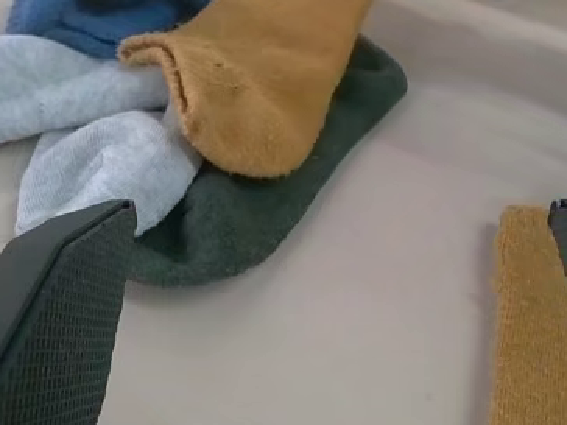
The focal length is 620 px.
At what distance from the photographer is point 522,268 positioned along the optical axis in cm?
22.5

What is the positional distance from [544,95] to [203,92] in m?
0.189

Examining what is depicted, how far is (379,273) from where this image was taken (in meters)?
0.232

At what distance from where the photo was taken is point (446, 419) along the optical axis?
194 millimetres

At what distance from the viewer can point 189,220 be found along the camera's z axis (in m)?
0.233

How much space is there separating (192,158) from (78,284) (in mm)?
167

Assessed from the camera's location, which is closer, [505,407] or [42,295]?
[42,295]

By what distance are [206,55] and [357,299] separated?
0.380 ft

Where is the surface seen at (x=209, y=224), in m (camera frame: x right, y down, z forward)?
(-0.027, 0.004, 0.230)

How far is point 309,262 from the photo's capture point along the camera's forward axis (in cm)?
23.3

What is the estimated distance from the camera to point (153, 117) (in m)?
0.261

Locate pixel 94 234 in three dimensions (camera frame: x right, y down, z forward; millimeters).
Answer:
(-26, 3, 86)

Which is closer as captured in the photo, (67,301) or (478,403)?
(67,301)

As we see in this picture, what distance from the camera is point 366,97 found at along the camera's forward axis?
0.294 metres

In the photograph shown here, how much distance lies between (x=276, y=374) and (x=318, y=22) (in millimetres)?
167

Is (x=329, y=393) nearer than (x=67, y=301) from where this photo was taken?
No

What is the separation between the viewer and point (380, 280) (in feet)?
0.752

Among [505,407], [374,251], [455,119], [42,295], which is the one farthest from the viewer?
[455,119]

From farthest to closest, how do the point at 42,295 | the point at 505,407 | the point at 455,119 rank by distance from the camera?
the point at 455,119
the point at 505,407
the point at 42,295

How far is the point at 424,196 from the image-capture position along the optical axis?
0.261 metres

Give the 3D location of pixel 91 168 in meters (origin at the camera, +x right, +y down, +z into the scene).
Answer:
(-0.075, -0.017, 0.238)

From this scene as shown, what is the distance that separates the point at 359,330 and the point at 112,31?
0.199 metres

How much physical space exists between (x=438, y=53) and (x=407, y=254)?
15.4cm
